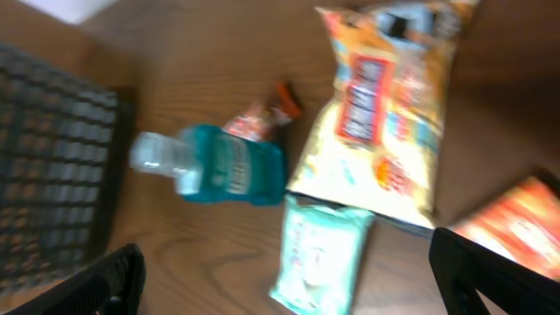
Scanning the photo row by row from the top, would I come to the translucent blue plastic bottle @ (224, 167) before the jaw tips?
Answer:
yes
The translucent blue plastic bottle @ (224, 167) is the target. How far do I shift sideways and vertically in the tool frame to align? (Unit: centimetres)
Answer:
left 4.9 centimetres; down 4.4 centimetres
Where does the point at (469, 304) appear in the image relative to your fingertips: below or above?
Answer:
below
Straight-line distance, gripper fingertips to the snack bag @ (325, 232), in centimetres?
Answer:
approximately 17.4 centimetres
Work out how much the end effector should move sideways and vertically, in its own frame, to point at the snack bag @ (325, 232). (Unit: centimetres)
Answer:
right 4.3 centimetres; down 10.0 centimetres
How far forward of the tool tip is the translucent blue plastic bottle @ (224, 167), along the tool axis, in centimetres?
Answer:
approximately 15.7 centimetres
